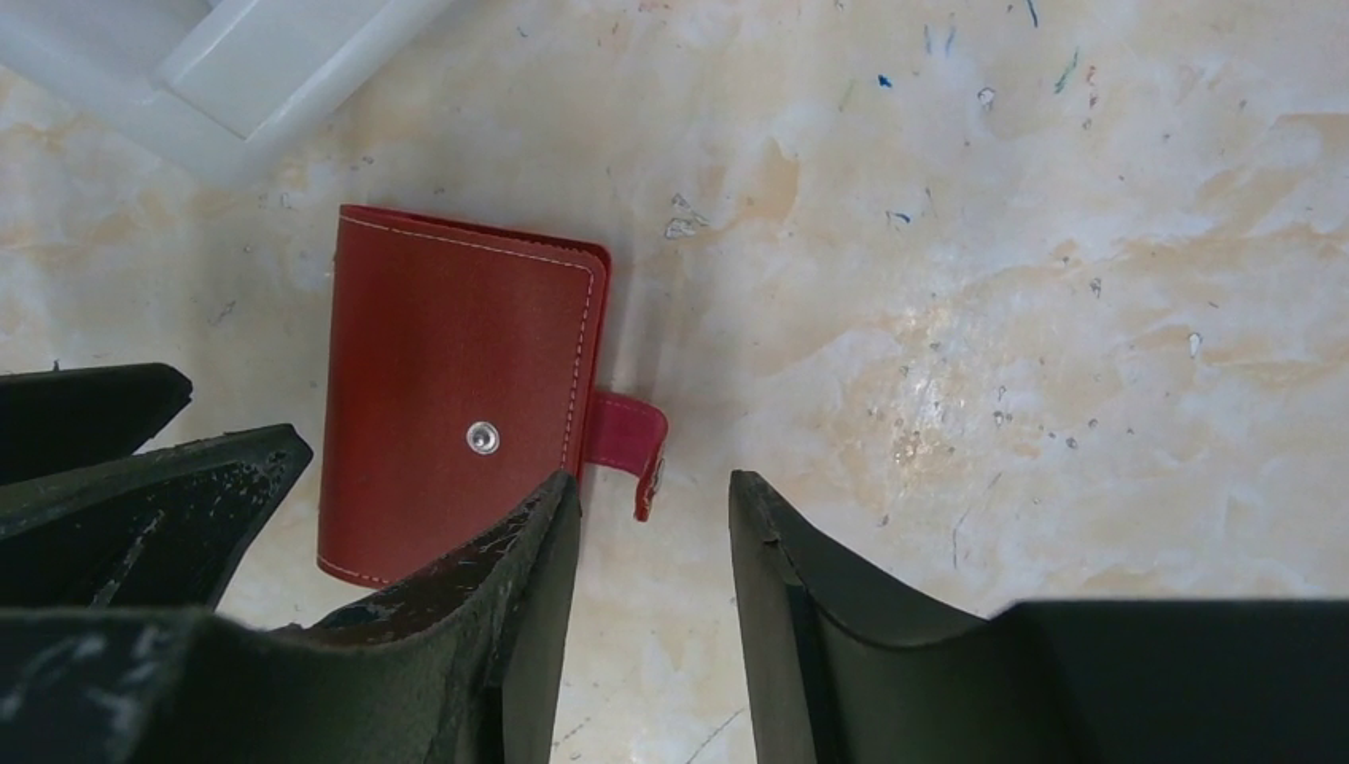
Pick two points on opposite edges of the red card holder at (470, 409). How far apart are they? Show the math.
Physical span ≈ 9.2 cm
Edges: (328, 393), (663, 414)
Apparent span = √((663 − 328)² + (414 − 393)²) = 336 px
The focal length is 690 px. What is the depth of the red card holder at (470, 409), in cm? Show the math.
Distance from the camera = focal length × physical span ÷ apparent span = 690 × 9.2 ÷ 336 = 18.9 cm
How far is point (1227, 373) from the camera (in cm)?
17.9
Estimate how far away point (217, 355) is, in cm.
20.8
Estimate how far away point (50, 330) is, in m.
0.21
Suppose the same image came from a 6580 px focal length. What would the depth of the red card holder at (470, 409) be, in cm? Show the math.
Distance from the camera = focal length × physical span ÷ apparent span = 6580 × 9.2 ÷ 336 = 180.2 cm
